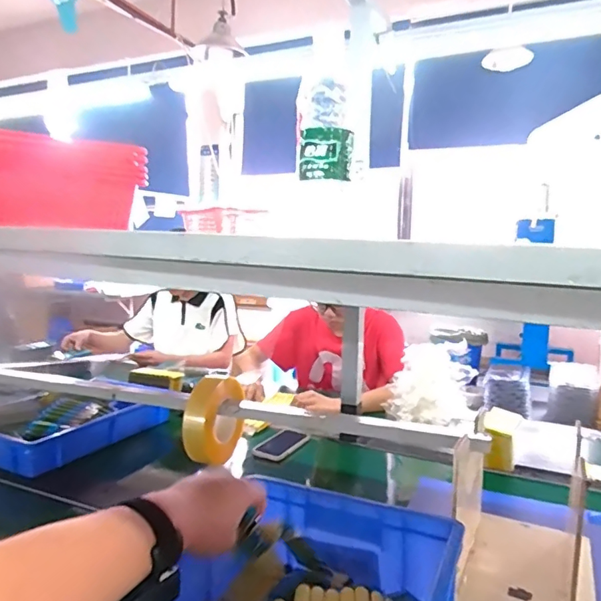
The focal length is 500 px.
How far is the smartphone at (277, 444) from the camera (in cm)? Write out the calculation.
Edge pixels: (251, 453), (310, 437)
Real size across the view ≈ 14.0 cm
Size in pixels = √((310 - 251)² + (453 - 437)²) = 61 px
Distance = focal length · real size / size in pixels = 500 · 14.0 / 61 = 114.8 cm
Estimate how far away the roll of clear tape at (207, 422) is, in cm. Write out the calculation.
Edge pixels: (212, 375), (212, 465)
Real size across the view ≈ 15.5 cm
Size in pixels = 465 - 375 = 90 px
Distance = focal length · real size / size in pixels = 500 · 15.5 / 90 = 86.1 cm
